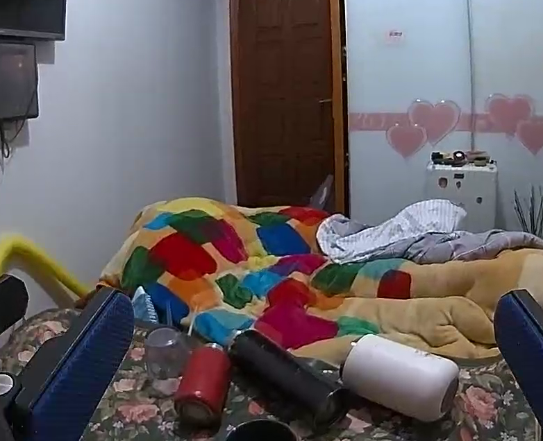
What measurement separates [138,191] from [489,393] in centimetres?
204.8

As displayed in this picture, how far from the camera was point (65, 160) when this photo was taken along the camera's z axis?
170.6cm

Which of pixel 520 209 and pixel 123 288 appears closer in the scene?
pixel 123 288

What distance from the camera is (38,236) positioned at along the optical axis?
157.3 centimetres

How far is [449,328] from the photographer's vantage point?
2.523 ft

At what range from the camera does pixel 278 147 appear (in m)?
3.102

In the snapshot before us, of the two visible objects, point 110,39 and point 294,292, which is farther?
point 110,39

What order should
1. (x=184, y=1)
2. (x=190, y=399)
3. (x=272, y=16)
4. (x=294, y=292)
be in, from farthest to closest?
1. (x=272, y=16)
2. (x=184, y=1)
3. (x=294, y=292)
4. (x=190, y=399)

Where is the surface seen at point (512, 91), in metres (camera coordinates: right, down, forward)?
(1.270, -0.662, 1.946)

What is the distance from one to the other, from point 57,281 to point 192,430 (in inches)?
54.51

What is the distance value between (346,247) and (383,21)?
58.28 inches

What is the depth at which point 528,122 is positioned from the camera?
6.407ft

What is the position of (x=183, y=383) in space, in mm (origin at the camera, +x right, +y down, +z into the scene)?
(-113, 207, 512)

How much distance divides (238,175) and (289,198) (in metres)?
0.432

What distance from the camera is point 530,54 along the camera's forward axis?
1.852m

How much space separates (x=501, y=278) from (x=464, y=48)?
168.0 centimetres

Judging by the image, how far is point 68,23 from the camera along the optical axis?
159.4cm

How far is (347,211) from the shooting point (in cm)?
243.3

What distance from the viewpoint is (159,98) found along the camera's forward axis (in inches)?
93.25

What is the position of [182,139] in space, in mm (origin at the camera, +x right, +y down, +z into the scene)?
(-571, -508, 2660)

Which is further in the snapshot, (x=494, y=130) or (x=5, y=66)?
(x=494, y=130)

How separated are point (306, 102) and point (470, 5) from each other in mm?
1353

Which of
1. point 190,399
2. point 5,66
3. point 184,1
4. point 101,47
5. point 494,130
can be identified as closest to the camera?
point 190,399
